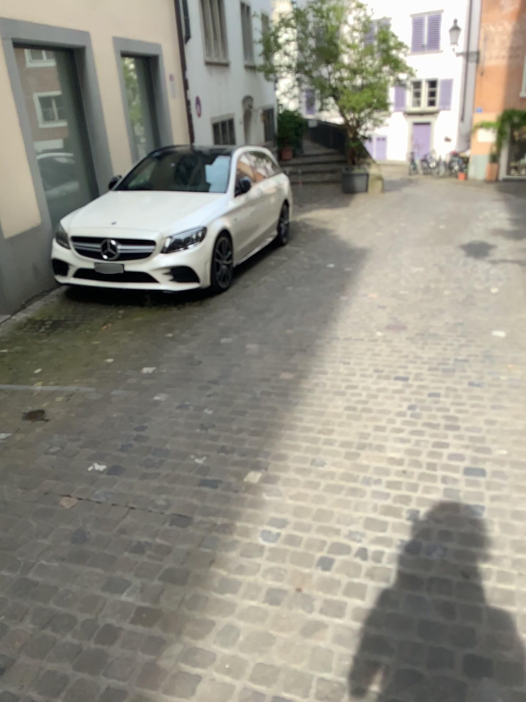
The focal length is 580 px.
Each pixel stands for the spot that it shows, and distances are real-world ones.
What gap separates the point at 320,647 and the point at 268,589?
0.30 metres

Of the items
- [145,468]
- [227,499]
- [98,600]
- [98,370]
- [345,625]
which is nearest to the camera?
[345,625]

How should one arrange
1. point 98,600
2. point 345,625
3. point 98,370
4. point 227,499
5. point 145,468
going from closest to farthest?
point 345,625, point 98,600, point 227,499, point 145,468, point 98,370

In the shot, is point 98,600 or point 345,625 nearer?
point 345,625

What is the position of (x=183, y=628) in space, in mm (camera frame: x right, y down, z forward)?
(-259, 940, 1909)

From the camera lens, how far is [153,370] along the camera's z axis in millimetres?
4105

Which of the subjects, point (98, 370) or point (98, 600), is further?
point (98, 370)

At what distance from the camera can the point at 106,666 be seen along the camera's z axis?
5.84ft

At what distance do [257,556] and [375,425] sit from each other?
120cm

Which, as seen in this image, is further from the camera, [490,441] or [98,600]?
[490,441]

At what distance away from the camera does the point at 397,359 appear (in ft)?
13.2

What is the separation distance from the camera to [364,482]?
8.68ft

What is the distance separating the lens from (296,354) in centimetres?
425

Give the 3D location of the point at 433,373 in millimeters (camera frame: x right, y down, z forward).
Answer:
(1114, 193, 3760)

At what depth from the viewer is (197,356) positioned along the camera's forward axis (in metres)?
4.31

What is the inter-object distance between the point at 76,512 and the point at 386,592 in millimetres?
1358

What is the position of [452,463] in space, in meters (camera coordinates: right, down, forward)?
(0.91, 0.57, 2.75)

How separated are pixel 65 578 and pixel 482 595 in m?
1.50

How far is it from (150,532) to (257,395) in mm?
1372

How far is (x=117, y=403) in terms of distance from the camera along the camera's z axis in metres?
3.62

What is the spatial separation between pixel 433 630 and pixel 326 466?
3.37ft

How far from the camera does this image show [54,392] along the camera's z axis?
3869 millimetres

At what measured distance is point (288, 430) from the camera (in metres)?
3.16
